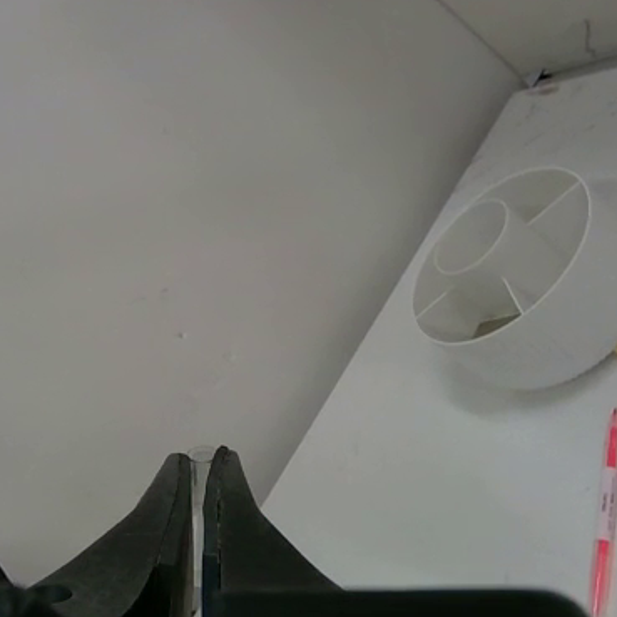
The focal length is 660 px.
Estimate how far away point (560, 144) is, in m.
0.618
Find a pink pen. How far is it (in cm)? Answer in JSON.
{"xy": [612, 464], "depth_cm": 41.9}
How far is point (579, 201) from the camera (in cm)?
43.1
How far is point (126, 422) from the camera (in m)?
0.713
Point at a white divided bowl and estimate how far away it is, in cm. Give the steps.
Position in the image: (530, 288)
Edge pixels: (457, 360), (607, 210)
Apparent size = √((607 − 457)² + (360 − 210)²) = 212 px
Real size ≈ 13.3 cm
Distance = focal length × real size ÷ apparent size = 660 × 13.3 ÷ 212 = 41.4 cm
